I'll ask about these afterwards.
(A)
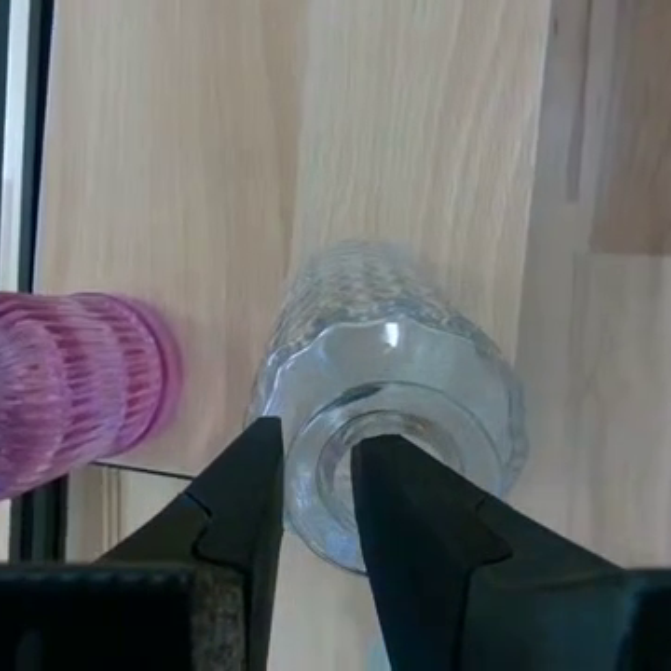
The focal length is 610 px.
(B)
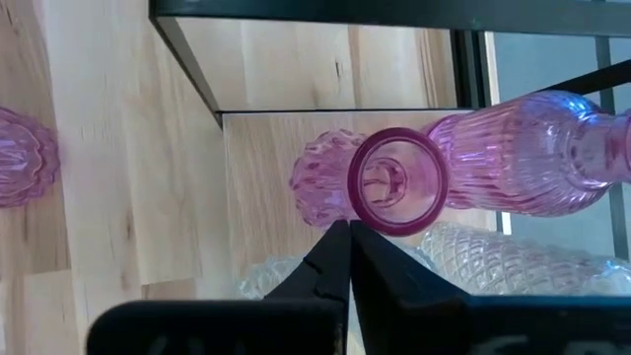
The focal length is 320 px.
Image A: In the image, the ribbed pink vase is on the left.
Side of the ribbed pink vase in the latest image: left.
